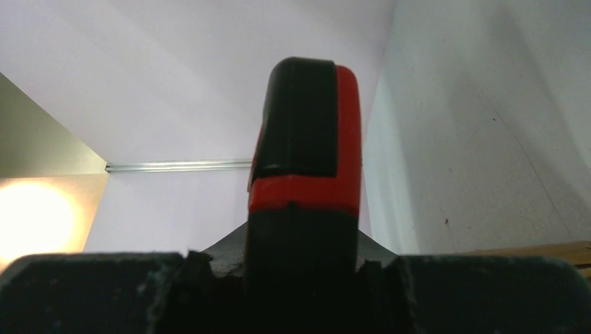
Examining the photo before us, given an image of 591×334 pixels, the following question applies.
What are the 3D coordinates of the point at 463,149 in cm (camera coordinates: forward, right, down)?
(34.5, 19.1, -2.0)

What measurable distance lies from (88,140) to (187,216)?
0.410m

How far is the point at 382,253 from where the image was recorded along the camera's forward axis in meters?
0.080

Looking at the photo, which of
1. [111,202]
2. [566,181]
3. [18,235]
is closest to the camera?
[566,181]

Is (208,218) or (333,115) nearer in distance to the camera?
(333,115)

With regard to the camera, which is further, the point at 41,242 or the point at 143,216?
the point at 41,242

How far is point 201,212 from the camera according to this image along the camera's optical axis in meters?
1.016

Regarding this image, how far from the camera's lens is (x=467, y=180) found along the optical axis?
0.335 metres

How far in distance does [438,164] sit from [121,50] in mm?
702

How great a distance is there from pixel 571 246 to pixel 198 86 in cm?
77.1

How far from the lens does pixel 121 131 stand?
930mm

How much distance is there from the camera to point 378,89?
75.8 centimetres

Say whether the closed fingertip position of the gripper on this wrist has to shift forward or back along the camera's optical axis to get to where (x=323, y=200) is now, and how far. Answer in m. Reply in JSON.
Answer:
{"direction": "back", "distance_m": 0.084}

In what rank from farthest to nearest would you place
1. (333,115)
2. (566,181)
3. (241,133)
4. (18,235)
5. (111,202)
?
(18,235) → (111,202) → (241,133) → (566,181) → (333,115)

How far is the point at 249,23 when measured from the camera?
620 millimetres

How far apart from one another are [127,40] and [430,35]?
2.019 ft

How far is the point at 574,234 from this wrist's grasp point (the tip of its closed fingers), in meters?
0.195

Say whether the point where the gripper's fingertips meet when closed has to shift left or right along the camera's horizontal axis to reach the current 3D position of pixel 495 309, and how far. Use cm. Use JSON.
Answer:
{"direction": "right", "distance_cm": 2.1}

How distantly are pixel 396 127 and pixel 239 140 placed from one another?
533 millimetres

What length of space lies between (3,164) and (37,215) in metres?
0.330

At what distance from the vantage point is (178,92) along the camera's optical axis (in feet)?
2.591

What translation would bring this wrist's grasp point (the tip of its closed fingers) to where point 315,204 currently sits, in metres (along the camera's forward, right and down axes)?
(-0.085, 0.004, -0.010)

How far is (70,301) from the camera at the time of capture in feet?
0.105

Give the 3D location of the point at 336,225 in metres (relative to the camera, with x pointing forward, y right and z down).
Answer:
(0.064, 0.008, 0.012)

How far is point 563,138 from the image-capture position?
0.206 m

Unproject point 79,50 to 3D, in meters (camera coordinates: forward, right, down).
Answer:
(0.675, -0.500, -0.267)

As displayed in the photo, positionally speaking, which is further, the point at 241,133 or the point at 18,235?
the point at 18,235
